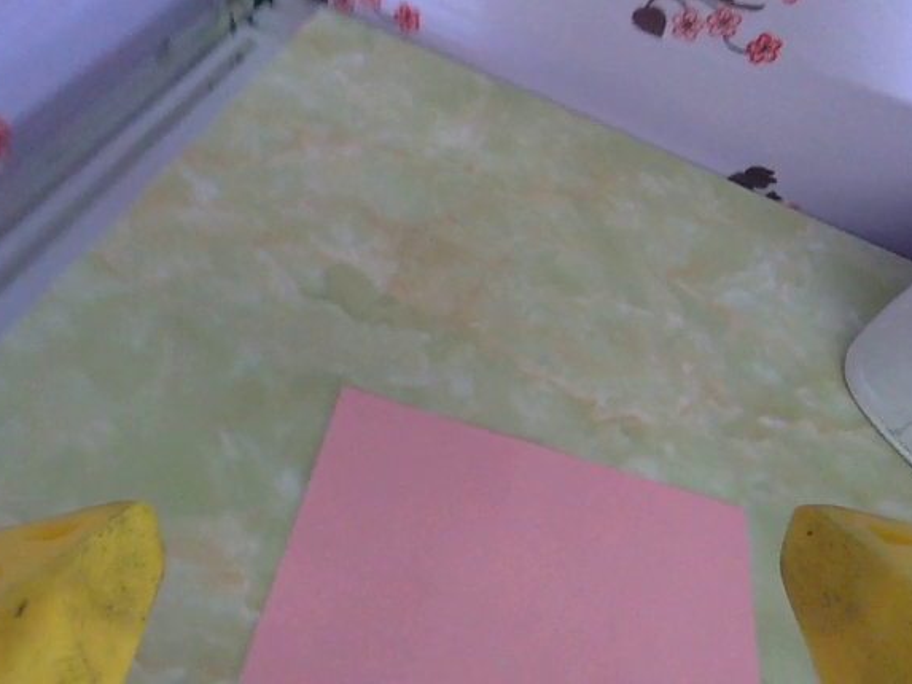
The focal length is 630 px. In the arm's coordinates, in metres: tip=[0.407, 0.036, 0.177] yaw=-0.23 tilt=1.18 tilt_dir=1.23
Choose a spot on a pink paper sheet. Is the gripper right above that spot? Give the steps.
Pink paper sheet: pixel (460, 555)
Where the gripper would land: (346, 654)
Gap right in the image ≈ 0.040 m
Gap up in the image ≈ 0.038 m
Image right, in the arm's axes = (cos(yaw), sin(yaw)) = (cos(-0.23), sin(-0.23)) = (0.974, -0.228)
Image up, in the arm's axes = (-sin(yaw), cos(yaw)) = (0.228, 0.974)
Move = gap right * image right + gap up * image up = 0.040 * (0.974, -0.228) + 0.038 * (0.228, 0.974) = (0.048, 0.028) m
Goal = tip + move = (0.407, 0.036) + (0.048, 0.028) = (0.455, 0.064) m
Distance to move = sqrt(0.048^2 + 0.028^2) = 0.056 m
Lined up (within 0.02 m)? 0.056 >= 0.02, so no
